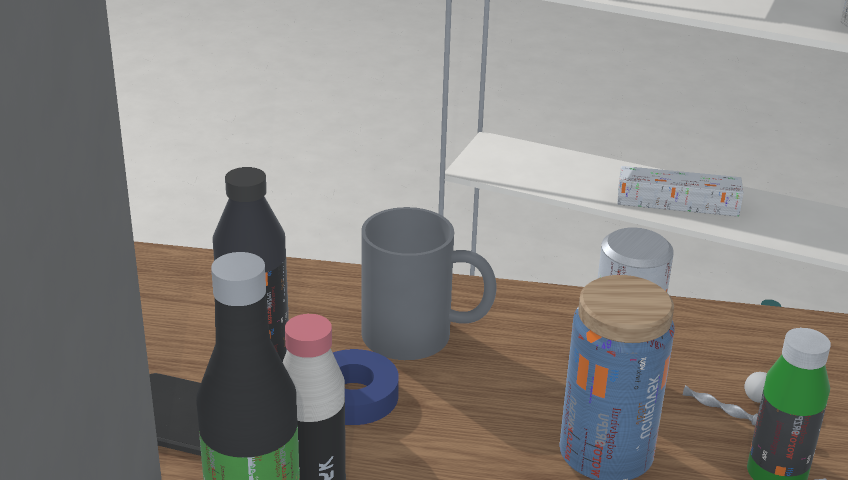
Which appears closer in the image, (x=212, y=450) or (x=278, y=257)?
(x=212, y=450)

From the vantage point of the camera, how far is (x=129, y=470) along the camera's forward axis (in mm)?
775

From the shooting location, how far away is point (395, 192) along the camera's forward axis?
248.4 centimetres

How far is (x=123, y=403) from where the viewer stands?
754 mm

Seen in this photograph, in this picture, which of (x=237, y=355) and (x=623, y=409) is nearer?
(x=237, y=355)

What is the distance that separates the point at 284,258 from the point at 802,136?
204.9 centimetres

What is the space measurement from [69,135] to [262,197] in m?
0.291

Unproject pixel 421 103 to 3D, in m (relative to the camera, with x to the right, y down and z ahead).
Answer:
(-0.006, -0.313, 2.836)

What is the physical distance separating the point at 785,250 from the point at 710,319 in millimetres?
708

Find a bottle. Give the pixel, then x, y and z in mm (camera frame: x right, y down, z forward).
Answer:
(317, 397), at (-69, 101, 796)

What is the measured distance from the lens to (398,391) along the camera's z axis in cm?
96.0

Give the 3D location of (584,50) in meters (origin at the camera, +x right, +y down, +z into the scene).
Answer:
(0.406, -0.479, 3.122)

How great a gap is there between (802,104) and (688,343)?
78.89 inches

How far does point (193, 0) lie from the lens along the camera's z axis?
10.978ft

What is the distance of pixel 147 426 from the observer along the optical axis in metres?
0.821

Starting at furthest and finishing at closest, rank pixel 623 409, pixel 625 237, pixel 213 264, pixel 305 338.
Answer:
1. pixel 625 237
2. pixel 623 409
3. pixel 305 338
4. pixel 213 264

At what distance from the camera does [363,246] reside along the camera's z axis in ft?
3.204

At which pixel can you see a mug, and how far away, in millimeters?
(413, 283), 966 millimeters

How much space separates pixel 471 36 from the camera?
3.181 metres
